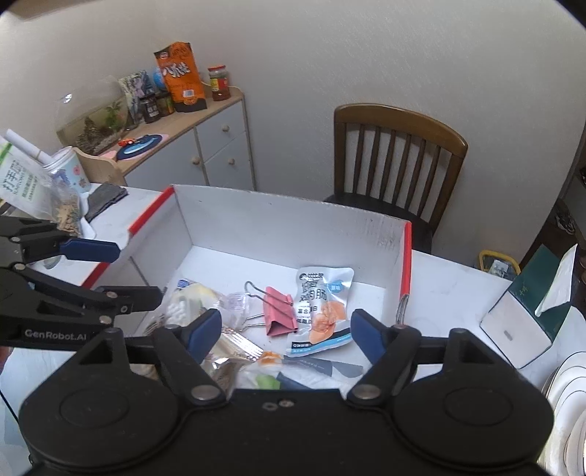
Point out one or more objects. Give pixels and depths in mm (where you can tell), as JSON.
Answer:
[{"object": "sausage pouch", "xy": [324, 304], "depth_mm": 289}, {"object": "pink binder clip", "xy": [280, 309], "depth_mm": 284}, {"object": "tissue box", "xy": [527, 311]}]

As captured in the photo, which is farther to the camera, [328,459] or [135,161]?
[135,161]

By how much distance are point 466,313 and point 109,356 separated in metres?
0.357

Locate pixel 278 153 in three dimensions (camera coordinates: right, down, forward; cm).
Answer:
(-3.6, -39.4, 107.0)

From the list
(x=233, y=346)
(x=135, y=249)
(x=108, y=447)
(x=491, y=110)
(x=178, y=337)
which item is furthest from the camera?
(x=491, y=110)

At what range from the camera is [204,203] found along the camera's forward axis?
1.042 ft

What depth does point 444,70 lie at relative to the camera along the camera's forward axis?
0.599 metres

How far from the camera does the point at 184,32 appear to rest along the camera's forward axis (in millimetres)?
771

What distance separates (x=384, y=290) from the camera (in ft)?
1.034

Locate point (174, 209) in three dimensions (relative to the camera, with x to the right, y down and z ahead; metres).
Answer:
(-0.145, -0.052, 0.327)

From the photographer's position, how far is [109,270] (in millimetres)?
236

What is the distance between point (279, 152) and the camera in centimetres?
106.5

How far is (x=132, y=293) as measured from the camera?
0.512 ft

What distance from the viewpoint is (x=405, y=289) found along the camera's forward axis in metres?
0.195

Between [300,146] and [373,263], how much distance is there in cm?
83.1

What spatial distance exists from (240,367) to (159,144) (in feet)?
2.067

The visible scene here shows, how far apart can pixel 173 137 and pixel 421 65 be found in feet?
2.530

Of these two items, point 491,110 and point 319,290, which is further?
point 491,110
